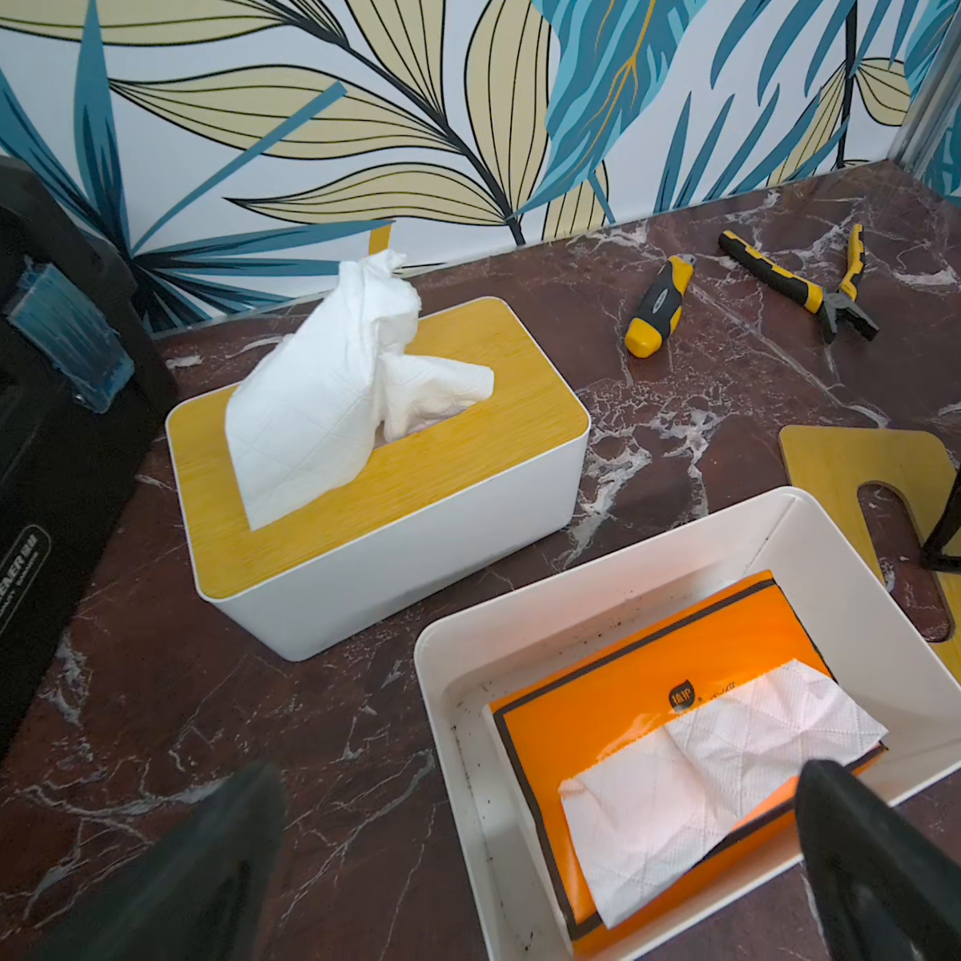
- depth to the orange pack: 0.23 m
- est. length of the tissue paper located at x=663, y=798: 0.13 m
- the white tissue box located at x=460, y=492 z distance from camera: 0.28 m
